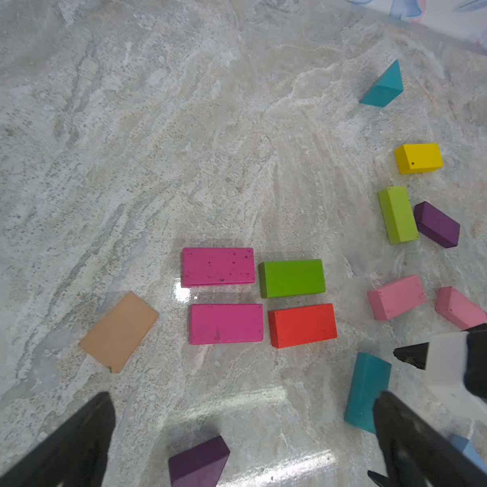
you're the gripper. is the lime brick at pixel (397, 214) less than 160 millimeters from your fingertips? No.
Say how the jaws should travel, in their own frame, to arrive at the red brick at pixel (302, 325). 49 millimeters right; 77 millimeters down; 123 millimeters forward.
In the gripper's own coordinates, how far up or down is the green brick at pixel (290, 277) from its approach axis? 45 millimeters down.
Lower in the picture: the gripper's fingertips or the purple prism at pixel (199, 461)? The purple prism at pixel (199, 461).
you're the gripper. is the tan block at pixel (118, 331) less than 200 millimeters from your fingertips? Yes.
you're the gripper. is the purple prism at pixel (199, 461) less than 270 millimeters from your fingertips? Yes.
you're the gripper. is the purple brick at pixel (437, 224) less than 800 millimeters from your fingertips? Yes.
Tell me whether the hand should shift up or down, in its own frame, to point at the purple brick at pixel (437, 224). Down.
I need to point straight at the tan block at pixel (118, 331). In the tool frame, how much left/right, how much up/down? 85 millimeters left; 41 millimeters down.
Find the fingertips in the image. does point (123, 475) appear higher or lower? Lower.
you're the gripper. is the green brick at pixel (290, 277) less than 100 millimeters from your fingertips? No.
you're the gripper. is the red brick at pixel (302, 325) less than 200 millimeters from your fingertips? Yes.
